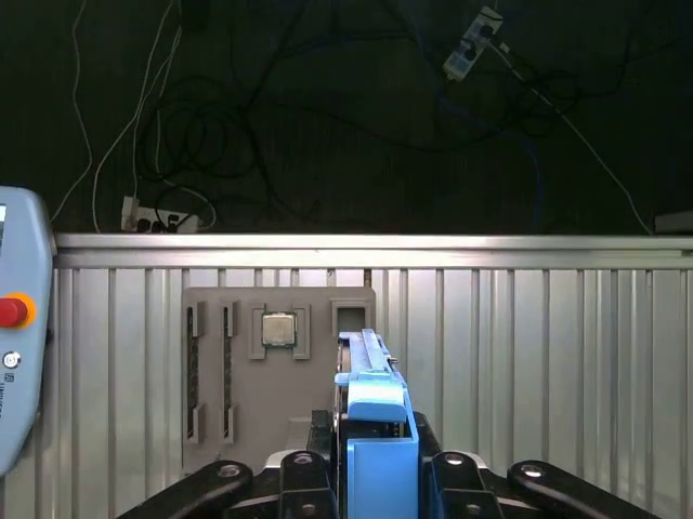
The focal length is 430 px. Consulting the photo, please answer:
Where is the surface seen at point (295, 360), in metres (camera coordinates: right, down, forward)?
(-0.055, 0.102, 0.460)

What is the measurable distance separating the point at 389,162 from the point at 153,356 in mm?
1003

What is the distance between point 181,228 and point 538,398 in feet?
3.622

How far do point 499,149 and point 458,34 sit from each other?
0.377 metres

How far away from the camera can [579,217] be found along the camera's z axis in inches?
52.61

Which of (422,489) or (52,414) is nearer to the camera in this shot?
(422,489)

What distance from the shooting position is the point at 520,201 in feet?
4.364

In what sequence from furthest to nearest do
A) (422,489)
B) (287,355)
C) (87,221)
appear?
(87,221) > (287,355) > (422,489)

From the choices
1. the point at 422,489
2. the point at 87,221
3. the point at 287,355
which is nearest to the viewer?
the point at 422,489

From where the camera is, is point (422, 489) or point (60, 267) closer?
point (422, 489)

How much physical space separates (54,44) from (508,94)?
140.0 cm

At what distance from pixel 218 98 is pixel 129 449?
1104 millimetres

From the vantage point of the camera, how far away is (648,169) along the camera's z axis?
1.337m

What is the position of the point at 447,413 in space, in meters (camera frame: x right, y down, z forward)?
(0.113, 0.165, 0.475)

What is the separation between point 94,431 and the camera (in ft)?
1.527

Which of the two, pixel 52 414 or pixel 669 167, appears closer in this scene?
pixel 52 414

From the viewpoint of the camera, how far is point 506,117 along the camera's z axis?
1321 millimetres

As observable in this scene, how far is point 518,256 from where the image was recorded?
477 mm

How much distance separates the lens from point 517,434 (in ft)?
1.566

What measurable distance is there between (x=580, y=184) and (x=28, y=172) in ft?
5.584

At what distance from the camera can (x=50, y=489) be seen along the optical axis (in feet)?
1.521

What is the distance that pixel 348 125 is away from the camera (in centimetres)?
130.7

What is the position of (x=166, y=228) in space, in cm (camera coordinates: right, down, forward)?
(-54.2, -11.0, 128.2)
